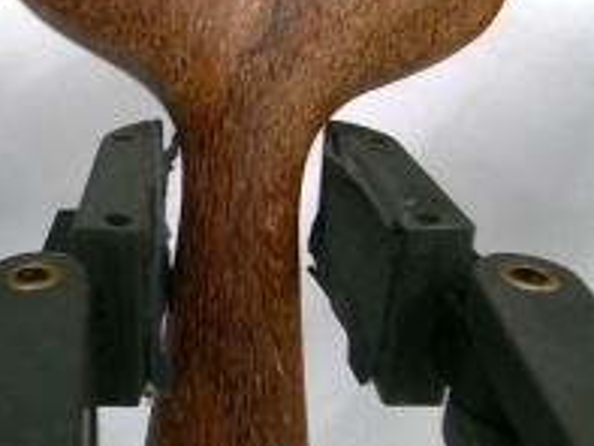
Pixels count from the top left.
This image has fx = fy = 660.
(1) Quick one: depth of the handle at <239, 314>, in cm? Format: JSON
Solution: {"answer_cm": 9.3}
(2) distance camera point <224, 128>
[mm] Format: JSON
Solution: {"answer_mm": 87}
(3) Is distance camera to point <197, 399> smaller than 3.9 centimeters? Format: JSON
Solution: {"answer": false}
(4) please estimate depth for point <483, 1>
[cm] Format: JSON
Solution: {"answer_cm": 9.9}
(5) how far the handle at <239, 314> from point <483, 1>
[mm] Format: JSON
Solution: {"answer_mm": 58}
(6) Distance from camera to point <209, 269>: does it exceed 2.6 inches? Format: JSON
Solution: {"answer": true}
